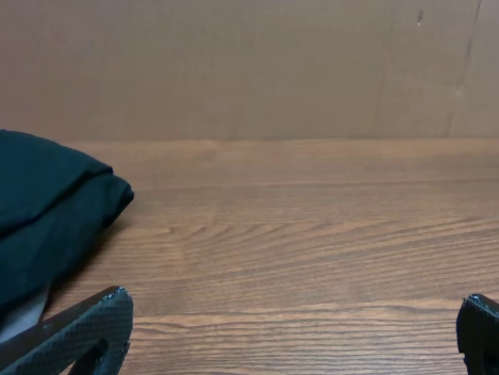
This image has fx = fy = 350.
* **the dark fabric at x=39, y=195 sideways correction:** left: 0.22 meters
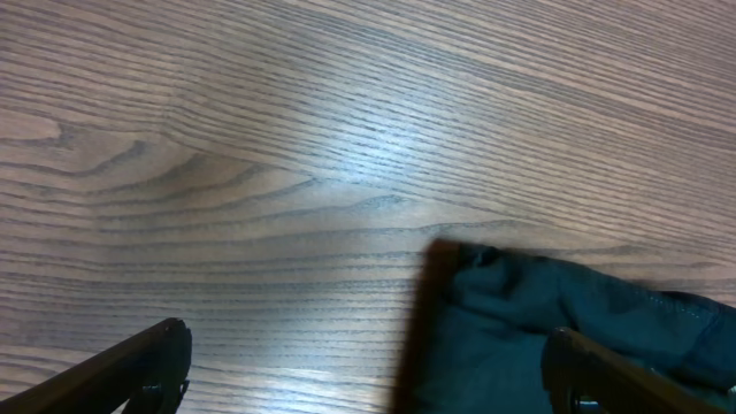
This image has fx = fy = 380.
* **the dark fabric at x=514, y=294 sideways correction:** right: 0.09 meters
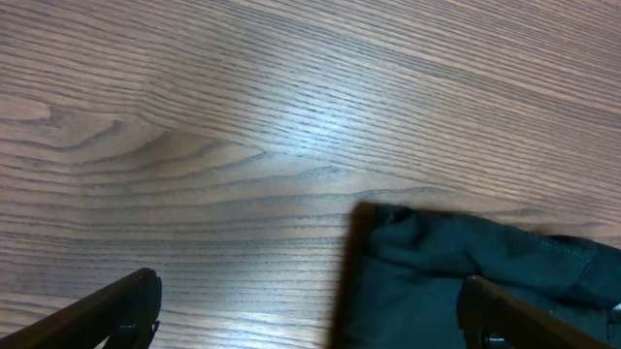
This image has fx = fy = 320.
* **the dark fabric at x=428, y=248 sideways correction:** right: 0.08 meters
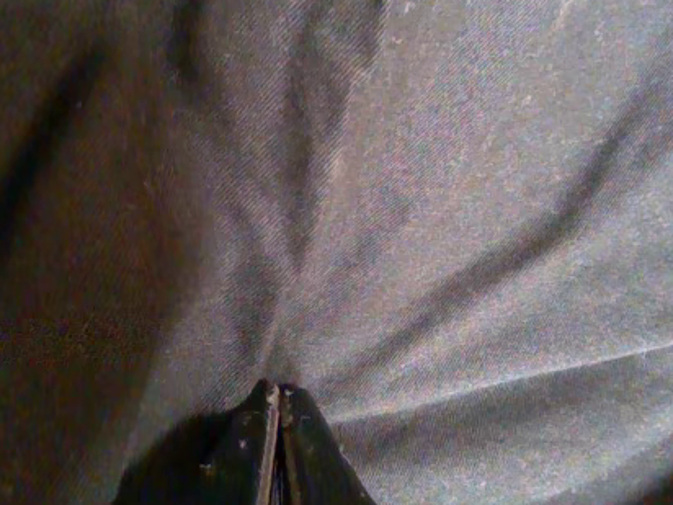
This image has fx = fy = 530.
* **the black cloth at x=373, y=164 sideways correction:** right: 0.02 meters
